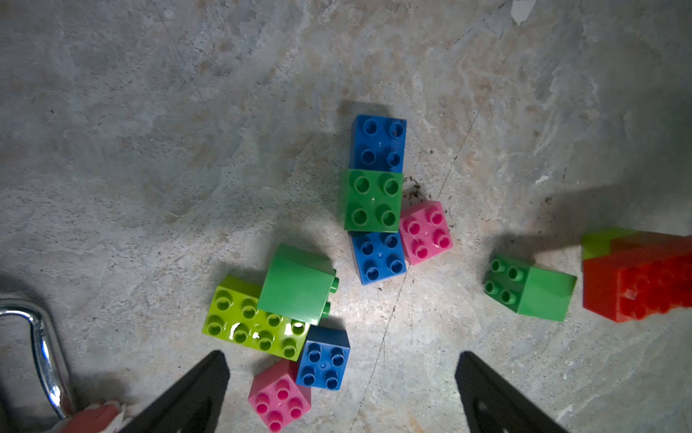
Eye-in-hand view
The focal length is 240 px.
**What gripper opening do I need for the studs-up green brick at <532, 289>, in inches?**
roughly 1.3 inches

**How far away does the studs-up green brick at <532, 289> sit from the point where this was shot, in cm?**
16.6 centimeters or so.

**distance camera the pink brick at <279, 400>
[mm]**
161 millimeters or so.

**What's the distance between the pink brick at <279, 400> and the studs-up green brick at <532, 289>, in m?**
Around 0.184 meters.

